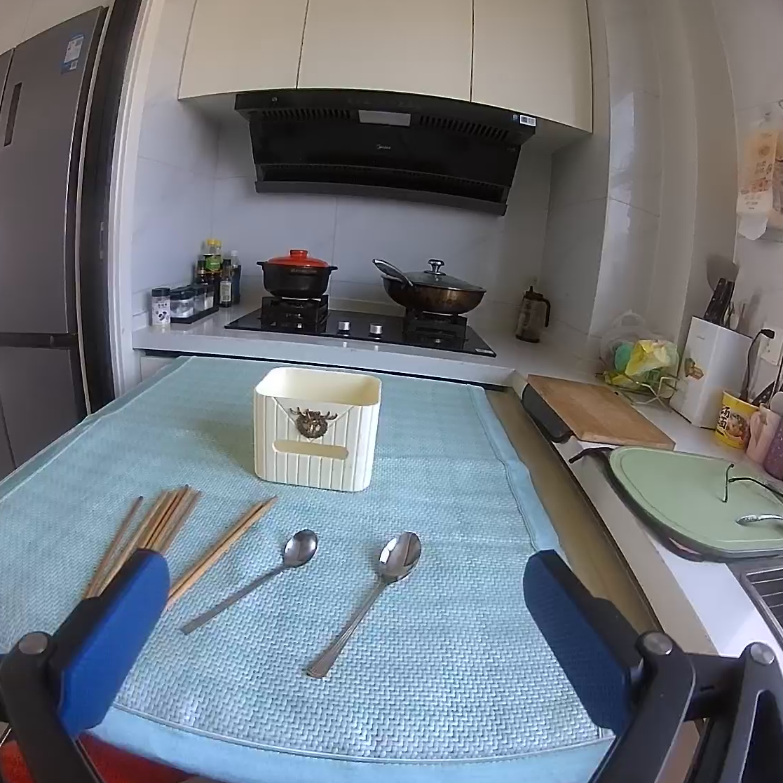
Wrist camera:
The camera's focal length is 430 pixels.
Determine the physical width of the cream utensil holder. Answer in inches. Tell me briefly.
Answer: 6.2 inches, roughly.
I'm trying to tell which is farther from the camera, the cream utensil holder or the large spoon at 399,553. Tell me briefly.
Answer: The cream utensil holder lies farther out.
